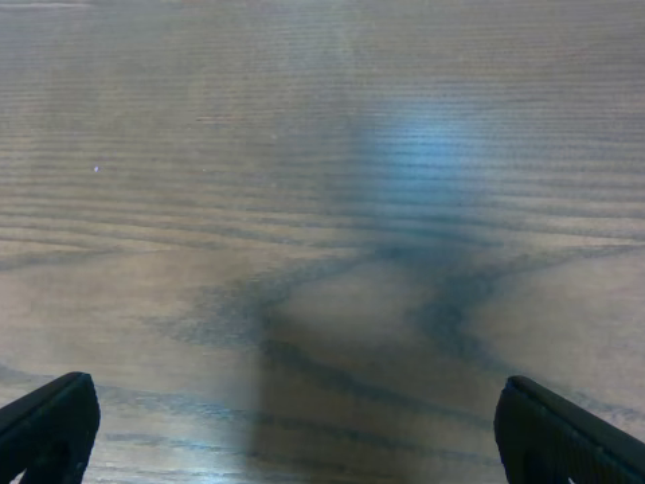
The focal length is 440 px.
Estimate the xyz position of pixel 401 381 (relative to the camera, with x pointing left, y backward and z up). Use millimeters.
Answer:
(-33, -186, -58)

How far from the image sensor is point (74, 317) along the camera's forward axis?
0.664ft

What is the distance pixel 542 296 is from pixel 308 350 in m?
0.105

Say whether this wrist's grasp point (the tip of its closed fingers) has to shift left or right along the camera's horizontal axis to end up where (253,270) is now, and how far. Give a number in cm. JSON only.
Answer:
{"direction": "left", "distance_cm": 2.6}

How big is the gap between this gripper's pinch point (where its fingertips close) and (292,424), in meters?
0.096

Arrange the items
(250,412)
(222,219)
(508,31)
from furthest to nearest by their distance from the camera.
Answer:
(508,31) → (222,219) → (250,412)

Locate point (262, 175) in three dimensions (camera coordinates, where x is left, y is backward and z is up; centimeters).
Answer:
(3.2, -22.8, 3.5)

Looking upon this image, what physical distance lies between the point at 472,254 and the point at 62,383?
173mm

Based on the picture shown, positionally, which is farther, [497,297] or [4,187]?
[4,187]

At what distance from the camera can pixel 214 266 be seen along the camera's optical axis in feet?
0.687

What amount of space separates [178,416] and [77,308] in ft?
0.244

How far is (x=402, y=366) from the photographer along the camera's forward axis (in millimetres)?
188

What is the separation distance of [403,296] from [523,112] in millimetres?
120

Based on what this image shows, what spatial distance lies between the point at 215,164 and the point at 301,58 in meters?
0.085

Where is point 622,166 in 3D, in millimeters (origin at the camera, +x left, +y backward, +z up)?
(-145, -220, 37)

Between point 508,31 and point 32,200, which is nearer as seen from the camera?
point 32,200

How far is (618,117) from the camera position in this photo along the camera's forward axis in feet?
0.756

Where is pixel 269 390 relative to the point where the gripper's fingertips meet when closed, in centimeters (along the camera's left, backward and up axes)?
(1.5, -9.1, -3.0)

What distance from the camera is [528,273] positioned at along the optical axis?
7.92 inches

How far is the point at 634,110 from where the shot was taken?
0.759 feet

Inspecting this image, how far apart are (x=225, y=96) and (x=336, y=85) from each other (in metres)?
0.065

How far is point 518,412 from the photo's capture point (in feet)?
0.289

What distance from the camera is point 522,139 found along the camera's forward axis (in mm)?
228

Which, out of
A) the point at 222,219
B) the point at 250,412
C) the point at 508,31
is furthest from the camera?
the point at 508,31

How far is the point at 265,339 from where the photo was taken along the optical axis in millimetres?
195

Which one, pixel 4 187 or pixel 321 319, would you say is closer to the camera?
pixel 321 319

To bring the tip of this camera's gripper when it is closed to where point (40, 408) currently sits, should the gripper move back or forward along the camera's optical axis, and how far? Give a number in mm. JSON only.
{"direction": "back", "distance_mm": 21}
